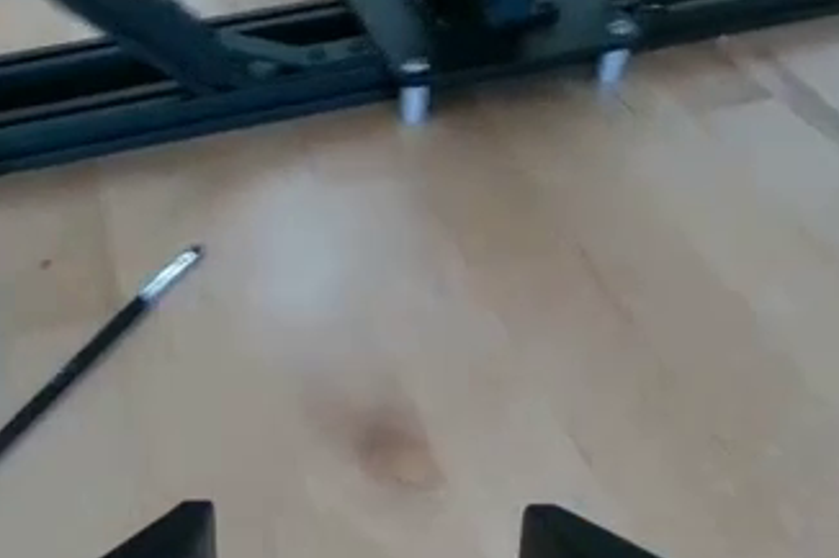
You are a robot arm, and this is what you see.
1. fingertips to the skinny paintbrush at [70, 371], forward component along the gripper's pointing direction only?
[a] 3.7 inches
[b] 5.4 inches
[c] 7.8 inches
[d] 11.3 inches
[c] 7.8 inches
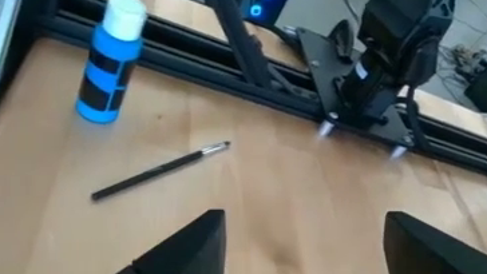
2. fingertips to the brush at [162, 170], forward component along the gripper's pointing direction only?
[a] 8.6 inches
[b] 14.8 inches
[a] 8.6 inches
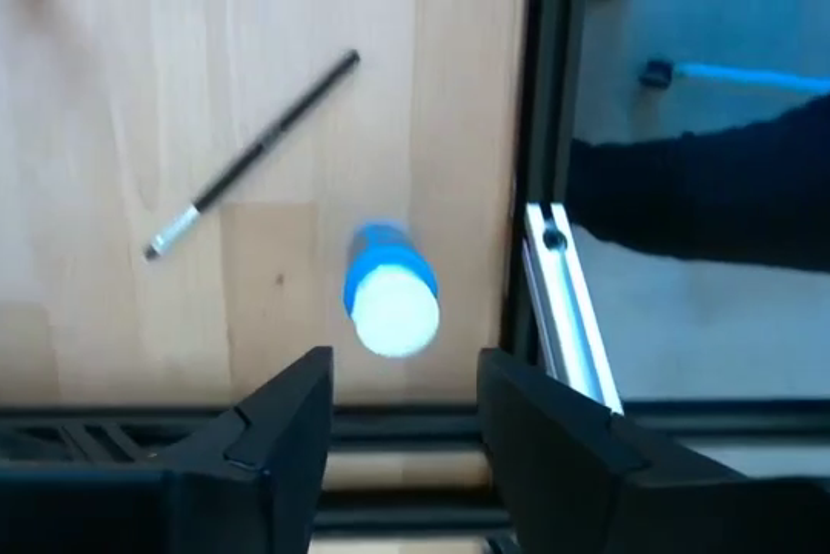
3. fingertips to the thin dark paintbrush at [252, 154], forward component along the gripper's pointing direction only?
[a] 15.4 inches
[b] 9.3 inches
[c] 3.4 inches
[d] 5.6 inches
[d] 5.6 inches
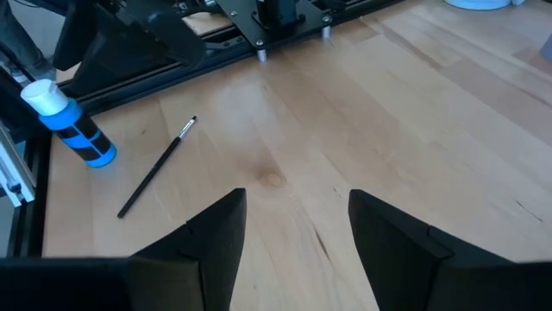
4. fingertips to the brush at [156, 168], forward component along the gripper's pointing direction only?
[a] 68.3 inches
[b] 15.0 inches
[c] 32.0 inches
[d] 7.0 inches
[d] 7.0 inches
